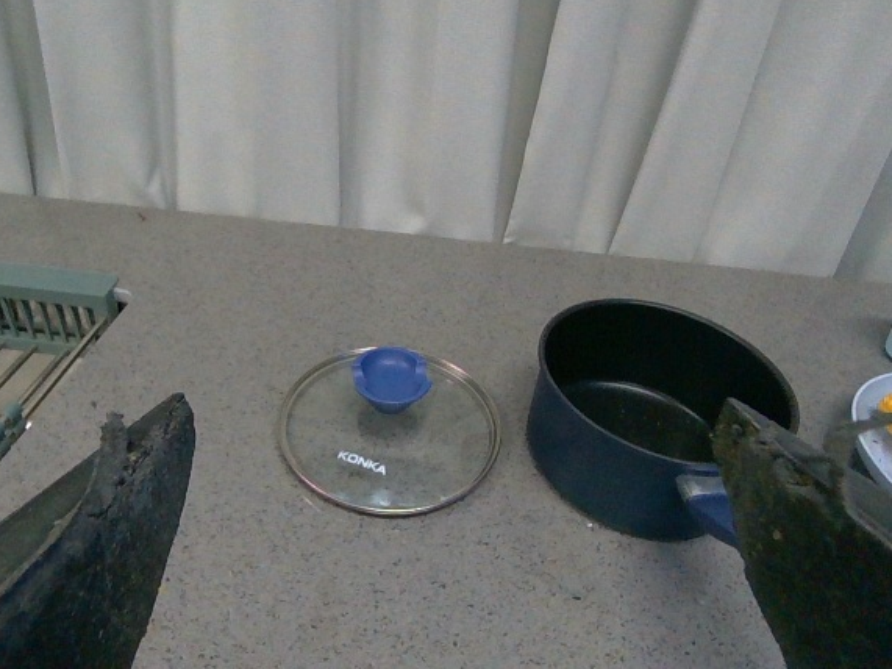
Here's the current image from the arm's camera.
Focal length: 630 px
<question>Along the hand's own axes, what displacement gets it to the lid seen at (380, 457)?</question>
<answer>Left by 1.8 cm / down by 25.6 cm / forward by 25.9 cm.</answer>
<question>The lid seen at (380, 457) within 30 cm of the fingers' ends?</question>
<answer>No.</answer>
